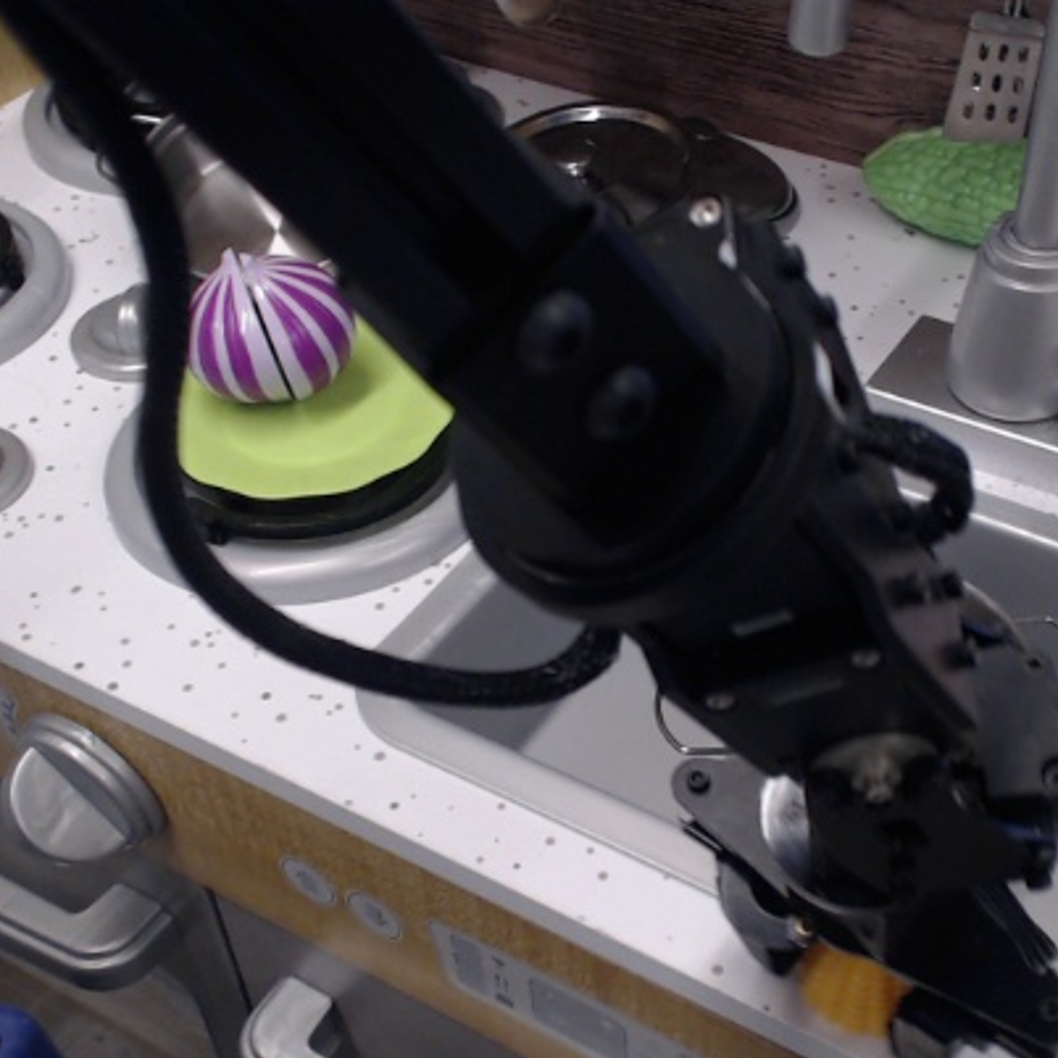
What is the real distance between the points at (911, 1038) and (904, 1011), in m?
0.011
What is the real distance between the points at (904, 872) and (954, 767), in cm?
4.2
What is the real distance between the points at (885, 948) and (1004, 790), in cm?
7.2
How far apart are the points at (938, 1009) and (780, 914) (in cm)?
4.9
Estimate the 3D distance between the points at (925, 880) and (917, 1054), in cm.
10.4
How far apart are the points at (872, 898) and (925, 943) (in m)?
0.047
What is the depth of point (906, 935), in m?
0.339
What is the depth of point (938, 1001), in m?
0.351
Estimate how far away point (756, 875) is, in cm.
36.9
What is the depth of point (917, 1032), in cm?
35.6
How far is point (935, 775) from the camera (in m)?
0.243
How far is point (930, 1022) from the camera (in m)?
0.350
